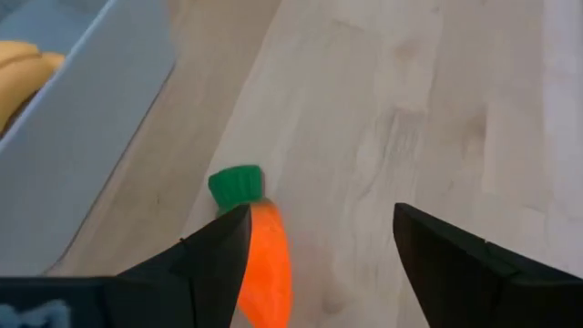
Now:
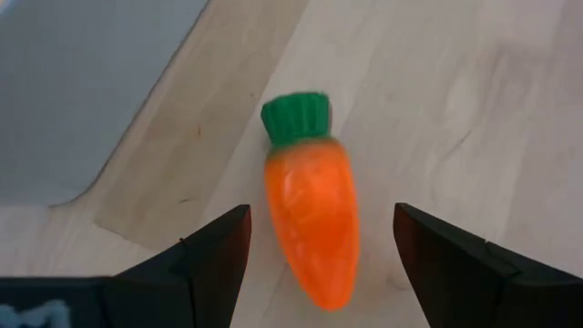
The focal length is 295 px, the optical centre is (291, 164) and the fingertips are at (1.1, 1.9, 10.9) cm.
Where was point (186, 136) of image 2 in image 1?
[147, 205]
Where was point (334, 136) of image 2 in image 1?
[268, 197]
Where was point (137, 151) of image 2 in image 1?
[104, 221]
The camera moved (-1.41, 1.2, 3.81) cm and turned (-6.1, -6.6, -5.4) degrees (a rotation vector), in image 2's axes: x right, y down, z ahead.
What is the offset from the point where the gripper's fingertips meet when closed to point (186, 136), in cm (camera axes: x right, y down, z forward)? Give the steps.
Match in image 1: (147, 205)
Lens distortion: small
With the camera's turn undone = (147, 205) rotated by (6.1, 6.6, 5.4) degrees = (186, 161)
Parallax in y = 161 - 136 = 25 px
Pixels from centre = 161 - 164 = -3 px
Depth = (focal length * move down - pixels from centre * move ahead) / parallax = (295 * 1.2 - (-3) * 3.81) / 25 = (354 - (-11.43)) / 25 = 365.43 / 25 = 14.6 cm
Right of the camera = (x - centre x) * depth / focal length = (186 - 291) * 14.6 / 295 = -5.2 cm
Down from the camera = (y - centre y) * depth / focal length = (136 - 164) * 14.6 / 295 = -1.4 cm
From the fingertips = (right, down, depth) - fingertips = (-5.2, -1.4, 14.6) - (1.1, 1.9, 10.9) = (-6.3, -3.3, 3.7) cm
If I closed now, would that point be between the fingertips? no
